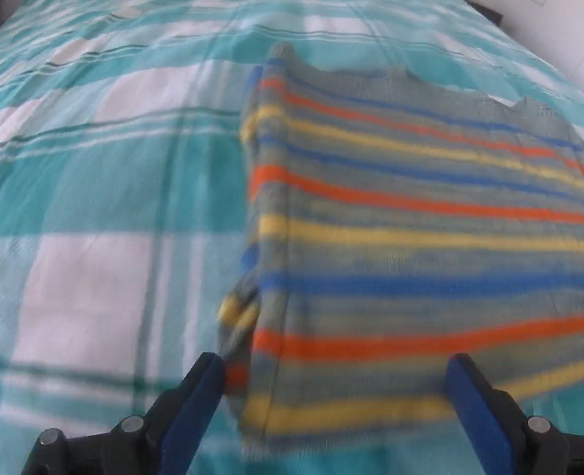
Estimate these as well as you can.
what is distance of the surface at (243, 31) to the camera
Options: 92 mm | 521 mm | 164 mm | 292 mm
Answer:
292 mm
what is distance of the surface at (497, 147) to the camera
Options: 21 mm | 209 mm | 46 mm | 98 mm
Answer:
209 mm
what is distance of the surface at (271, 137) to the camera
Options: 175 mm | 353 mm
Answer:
175 mm
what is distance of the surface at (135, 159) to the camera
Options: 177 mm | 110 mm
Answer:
177 mm
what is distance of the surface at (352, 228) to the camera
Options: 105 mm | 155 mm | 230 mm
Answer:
155 mm
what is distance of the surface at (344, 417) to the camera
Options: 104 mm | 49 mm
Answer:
104 mm
